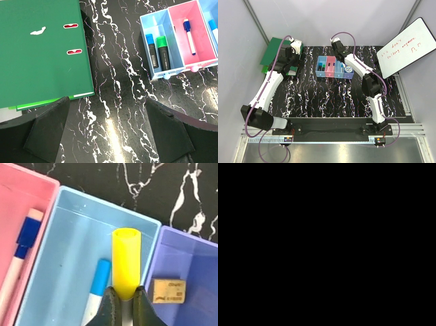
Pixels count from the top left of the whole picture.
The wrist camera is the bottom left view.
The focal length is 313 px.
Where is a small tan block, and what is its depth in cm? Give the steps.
Pixel: (169, 289)
Edges: (169, 279), (169, 303)
Size in the image = 303 − 279 = 24 px
True size ≈ 2.2 cm
Depth = focal length × true size / size in the image = 313 × 2.2 / 24 = 28.7 cm
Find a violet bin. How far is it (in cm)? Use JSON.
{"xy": [204, 265], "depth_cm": 28.1}
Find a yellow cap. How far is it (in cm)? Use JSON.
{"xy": [126, 262], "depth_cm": 12.5}
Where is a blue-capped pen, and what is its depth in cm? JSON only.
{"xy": [96, 289], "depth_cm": 26.7}
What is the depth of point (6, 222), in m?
0.251
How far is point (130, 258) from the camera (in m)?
0.125
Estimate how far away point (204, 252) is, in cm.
27.2
